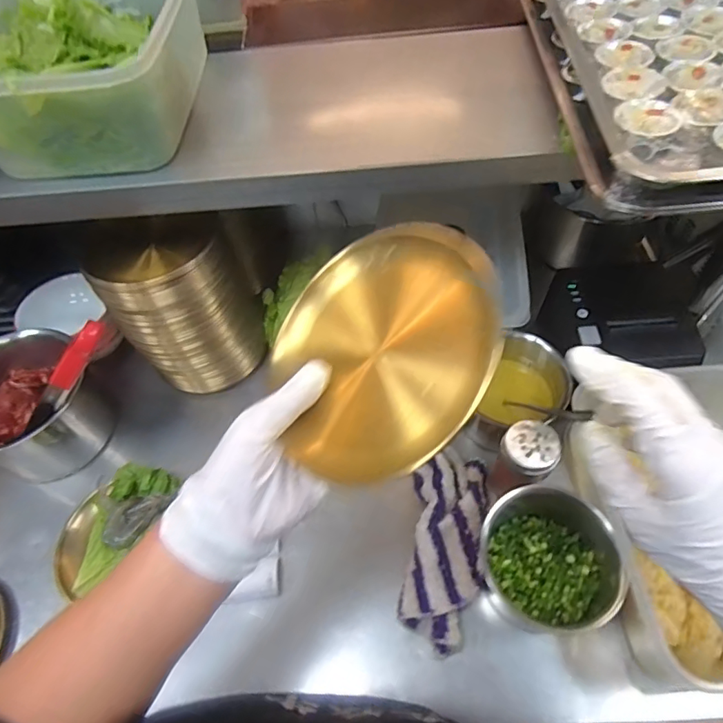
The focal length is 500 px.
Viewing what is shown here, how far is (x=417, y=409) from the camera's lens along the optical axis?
0.290 meters

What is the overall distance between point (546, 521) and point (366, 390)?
0.375 metres

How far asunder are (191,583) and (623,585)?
392 millimetres

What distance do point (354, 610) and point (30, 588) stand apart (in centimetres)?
38.8

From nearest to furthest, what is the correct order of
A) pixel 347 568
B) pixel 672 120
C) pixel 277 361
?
pixel 277 361 < pixel 672 120 < pixel 347 568

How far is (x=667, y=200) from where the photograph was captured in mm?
401

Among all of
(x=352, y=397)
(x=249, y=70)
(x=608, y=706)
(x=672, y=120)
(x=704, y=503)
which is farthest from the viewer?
(x=249, y=70)

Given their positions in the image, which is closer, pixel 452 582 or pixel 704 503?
pixel 704 503

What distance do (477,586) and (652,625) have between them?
164 millimetres

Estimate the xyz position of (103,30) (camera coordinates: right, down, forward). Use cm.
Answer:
(-31.4, -40.5, 61.9)

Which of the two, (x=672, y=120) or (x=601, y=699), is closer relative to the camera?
(x=672, y=120)

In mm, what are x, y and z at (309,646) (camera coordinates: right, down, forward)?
(-56, 312, 553)

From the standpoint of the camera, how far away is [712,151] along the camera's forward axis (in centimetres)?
39.4

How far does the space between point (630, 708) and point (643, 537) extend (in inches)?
13.44

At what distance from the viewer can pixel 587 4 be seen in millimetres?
552

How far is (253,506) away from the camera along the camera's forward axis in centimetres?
32.0

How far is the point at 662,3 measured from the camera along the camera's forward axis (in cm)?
53.3

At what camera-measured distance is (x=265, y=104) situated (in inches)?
28.30

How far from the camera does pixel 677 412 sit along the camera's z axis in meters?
0.260

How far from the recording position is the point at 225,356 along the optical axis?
27.88 inches

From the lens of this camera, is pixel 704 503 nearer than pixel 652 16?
Yes

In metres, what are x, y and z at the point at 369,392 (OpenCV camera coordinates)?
(0.005, 0.020, 0.315)

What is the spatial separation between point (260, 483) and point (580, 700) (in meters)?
0.427
